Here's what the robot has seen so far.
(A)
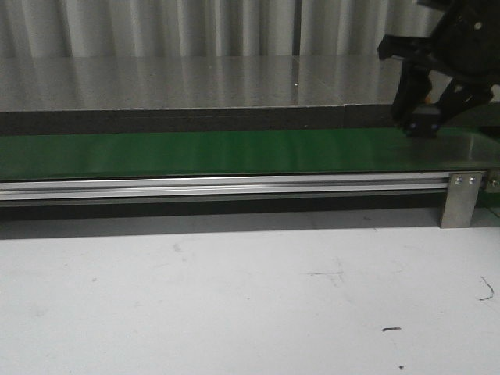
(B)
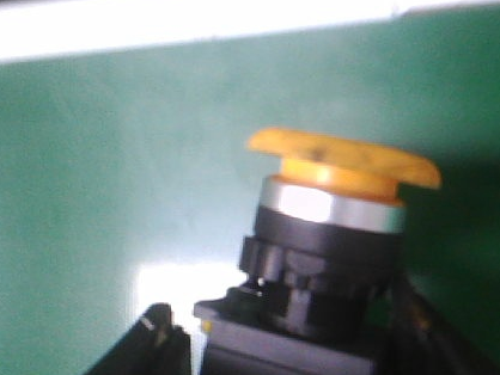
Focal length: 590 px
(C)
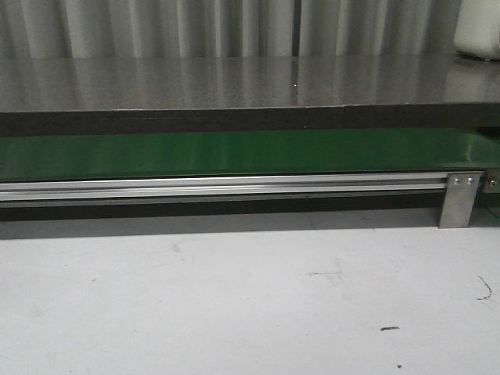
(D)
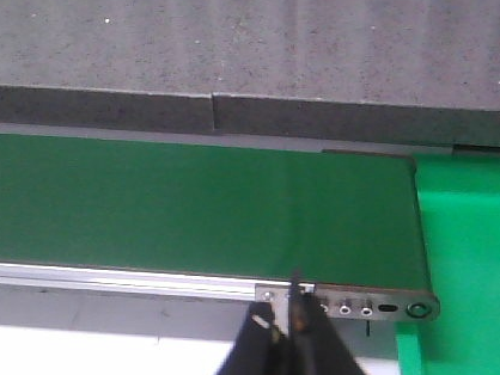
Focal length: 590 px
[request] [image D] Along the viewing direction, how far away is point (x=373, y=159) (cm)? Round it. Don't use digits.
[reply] forty-nine centimetres
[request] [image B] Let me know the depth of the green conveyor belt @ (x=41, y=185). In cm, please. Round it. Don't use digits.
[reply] nineteen centimetres
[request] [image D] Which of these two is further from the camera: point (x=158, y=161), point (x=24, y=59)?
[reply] point (x=24, y=59)
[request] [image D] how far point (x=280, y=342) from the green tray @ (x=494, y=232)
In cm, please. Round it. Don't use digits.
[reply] forty-eight centimetres
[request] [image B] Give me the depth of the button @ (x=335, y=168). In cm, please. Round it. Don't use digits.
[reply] ten centimetres
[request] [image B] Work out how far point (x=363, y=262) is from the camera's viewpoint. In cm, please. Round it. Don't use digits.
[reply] ten centimetres
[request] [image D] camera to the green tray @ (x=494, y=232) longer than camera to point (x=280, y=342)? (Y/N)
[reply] Y
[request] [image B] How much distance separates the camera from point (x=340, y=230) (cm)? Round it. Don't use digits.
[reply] ten centimetres
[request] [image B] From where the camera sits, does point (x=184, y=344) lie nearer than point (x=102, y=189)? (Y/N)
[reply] Y
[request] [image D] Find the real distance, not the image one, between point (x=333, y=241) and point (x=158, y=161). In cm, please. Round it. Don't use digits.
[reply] seventeen centimetres
